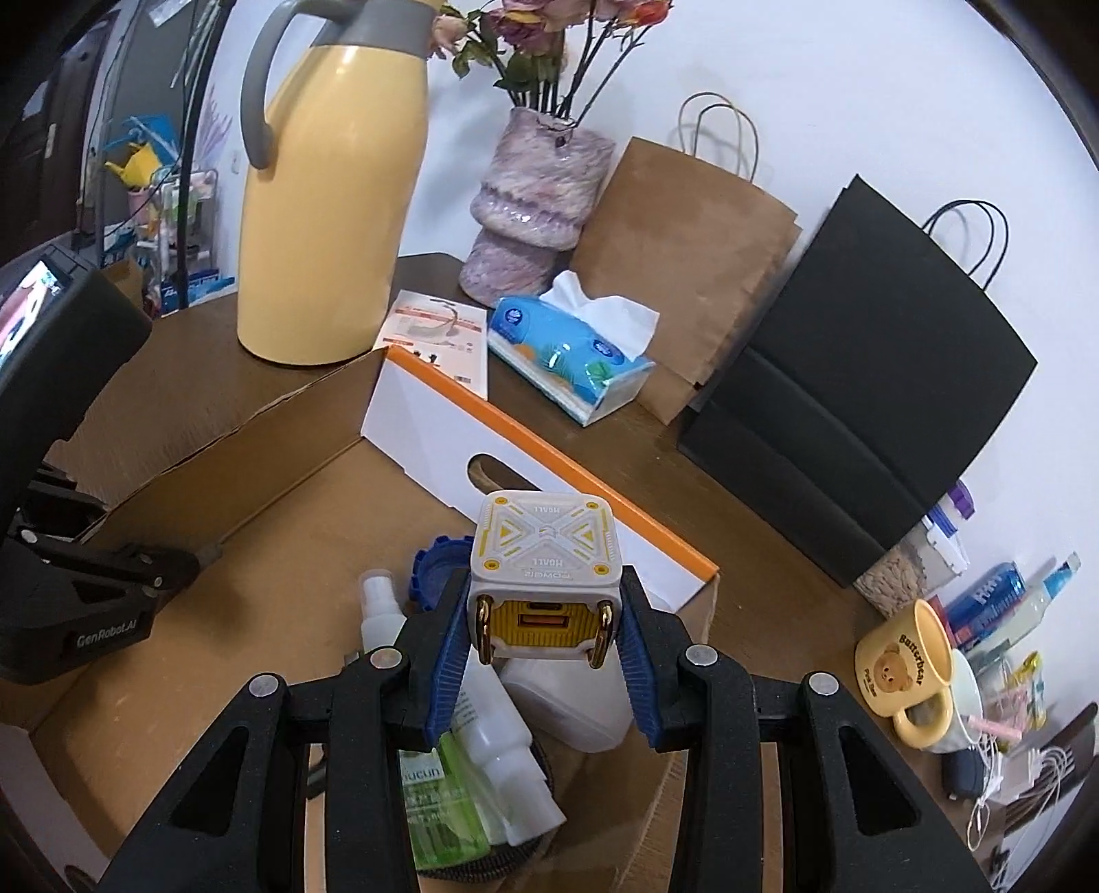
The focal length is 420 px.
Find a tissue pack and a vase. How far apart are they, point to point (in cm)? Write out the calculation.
Tissue pack: pixel (547, 345), depth ~ 35.6 cm
Vase: pixel (532, 206), depth ~ 37.9 cm
Difference across the image ~ 16.6 cm
Depth difference = 37.9 - 35.6 = 2.3 cm
Straight-line distance = sqrt(difference across the image**2 + depth difference**2) = sqrt(16.6**2 + 2.3**2) = 16.8 cm
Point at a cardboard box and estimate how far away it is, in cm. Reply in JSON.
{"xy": [307, 503], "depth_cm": 21.4}
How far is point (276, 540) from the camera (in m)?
0.192
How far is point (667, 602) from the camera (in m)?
0.214
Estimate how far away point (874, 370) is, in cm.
27.6
